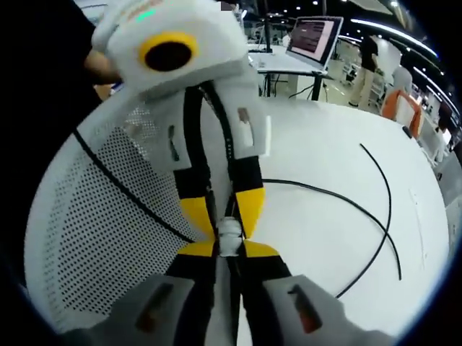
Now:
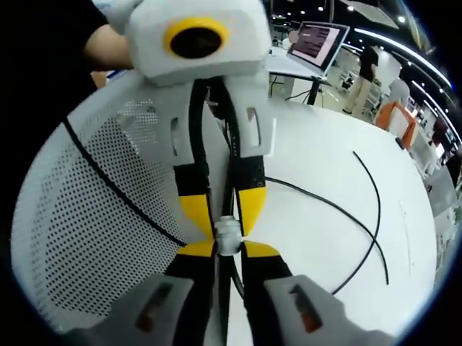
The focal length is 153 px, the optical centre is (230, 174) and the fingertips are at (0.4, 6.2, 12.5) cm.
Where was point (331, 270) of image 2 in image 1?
[342, 266]
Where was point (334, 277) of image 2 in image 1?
[345, 272]
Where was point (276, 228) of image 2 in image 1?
[283, 226]
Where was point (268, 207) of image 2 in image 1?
[271, 207]
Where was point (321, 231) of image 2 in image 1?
[331, 226]
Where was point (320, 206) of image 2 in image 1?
[329, 201]
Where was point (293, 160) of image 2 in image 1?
[298, 157]
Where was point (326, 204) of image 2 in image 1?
[336, 198]
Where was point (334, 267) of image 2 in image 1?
[345, 262]
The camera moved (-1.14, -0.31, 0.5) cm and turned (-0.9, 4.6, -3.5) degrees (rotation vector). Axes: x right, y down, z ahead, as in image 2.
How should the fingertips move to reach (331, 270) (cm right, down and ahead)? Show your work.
Same point in image 1: (342, 266)
Lens distortion: too large to triangulate
Depth ~ 18.6 cm
Right of the camera ~ 17.9 cm
Down from the camera ~ 17.1 cm
Offset = (right, down, depth) - fingertips = (17.9, 17.1, 18.6) - (0.4, 6.2, 12.5) = (17.5, 10.9, 6.1) cm
Between the fingers? no
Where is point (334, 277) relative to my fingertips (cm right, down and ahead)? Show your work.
Same point in image 1: (345, 272)
Lens distortion: too large to triangulate
Depth ~ 17.8 cm
Right of the camera ~ 18.5 cm
Down from the camera ~ 18.3 cm
Offset = (right, down, depth) - fingertips = (18.5, 18.3, 17.8) - (0.4, 6.2, 12.5) = (18.1, 12.1, 5.3) cm
Between the fingers? no
